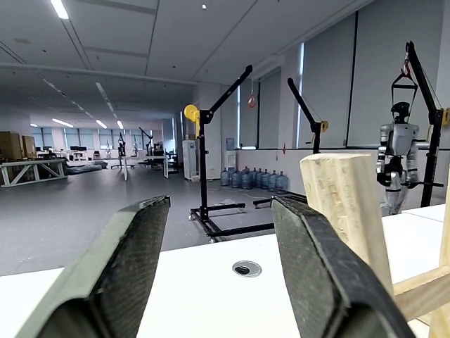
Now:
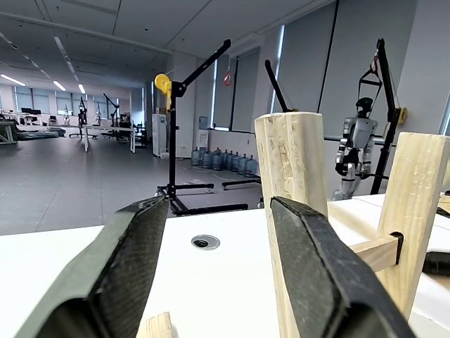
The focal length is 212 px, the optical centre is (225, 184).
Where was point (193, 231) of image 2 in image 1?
[233, 257]
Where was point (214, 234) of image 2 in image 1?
[255, 260]
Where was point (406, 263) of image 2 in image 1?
out of view
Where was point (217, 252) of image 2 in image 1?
[259, 279]
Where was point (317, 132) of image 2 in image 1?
[368, 172]
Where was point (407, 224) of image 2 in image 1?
out of view
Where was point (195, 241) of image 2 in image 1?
[236, 268]
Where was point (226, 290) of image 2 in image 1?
[274, 322]
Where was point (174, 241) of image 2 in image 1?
[216, 268]
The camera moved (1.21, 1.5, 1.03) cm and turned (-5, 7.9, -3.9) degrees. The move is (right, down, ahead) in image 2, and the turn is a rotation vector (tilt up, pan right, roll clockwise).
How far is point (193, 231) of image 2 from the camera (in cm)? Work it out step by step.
Same point in image 1: (233, 257)
Lens distortion: small
With the camera's turn undone = (233, 257) rotated by (5, -7.9, 3.9) degrees = (200, 237)
Disparity in x = 200 - 193 = 7 px, too small to triangulate
Estimated depth ~ 47.1 cm
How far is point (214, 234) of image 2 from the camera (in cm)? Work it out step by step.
Same point in image 1: (255, 260)
Lens distortion: small
With the camera's turn undone = (255, 260) rotated by (5, -7.9, 3.9) degrees = (221, 240)
Disparity in x = 221 - 214 = 7 px, too small to triangulate
Estimated depth ~ 46.2 cm
